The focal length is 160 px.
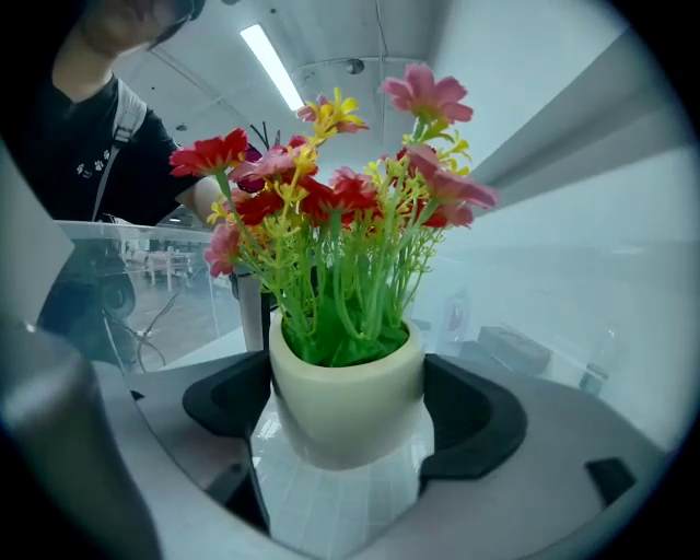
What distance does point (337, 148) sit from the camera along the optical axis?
2.684 metres

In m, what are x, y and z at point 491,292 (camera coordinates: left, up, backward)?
(-0.706, -0.087, -0.642)

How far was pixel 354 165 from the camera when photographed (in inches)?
106.38

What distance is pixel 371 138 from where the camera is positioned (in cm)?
256.9

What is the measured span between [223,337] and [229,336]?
0.058ft

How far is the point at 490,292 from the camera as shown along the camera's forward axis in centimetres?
65.1

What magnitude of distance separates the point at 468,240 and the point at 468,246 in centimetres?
4.3

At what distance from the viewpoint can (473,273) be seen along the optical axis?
32.40 inches

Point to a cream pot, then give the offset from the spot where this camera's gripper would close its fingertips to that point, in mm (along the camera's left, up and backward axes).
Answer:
[348, 399], offset (-8, 5, 52)

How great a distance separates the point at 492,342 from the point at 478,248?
579 millimetres

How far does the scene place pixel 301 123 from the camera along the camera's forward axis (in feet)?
7.763

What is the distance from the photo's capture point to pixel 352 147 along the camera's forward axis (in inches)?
104.13

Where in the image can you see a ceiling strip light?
[273,68]

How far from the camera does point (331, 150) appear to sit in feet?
8.868

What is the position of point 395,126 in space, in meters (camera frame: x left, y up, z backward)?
(-0.794, 2.358, -2.041)
